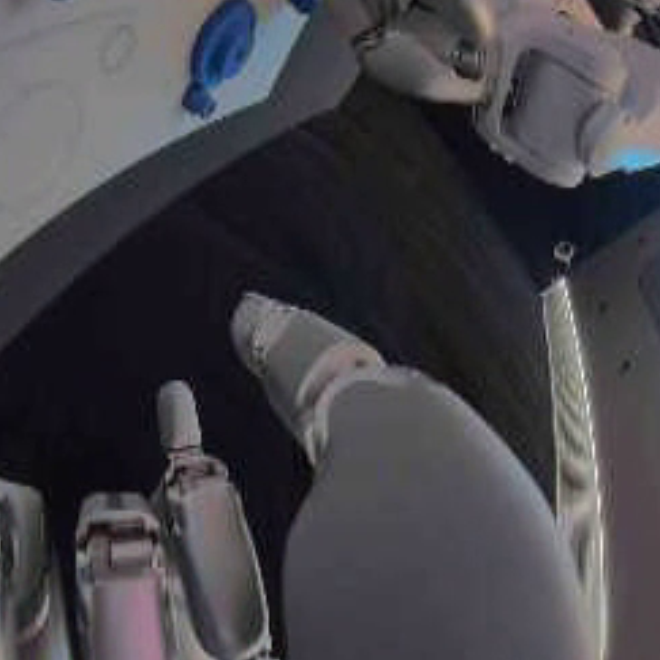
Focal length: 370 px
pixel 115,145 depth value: 21.4 cm
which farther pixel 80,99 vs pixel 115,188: pixel 115,188
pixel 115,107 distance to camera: 19.1 cm
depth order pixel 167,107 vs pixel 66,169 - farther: pixel 167,107
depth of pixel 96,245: 27.9 cm
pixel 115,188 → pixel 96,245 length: 4.7 cm
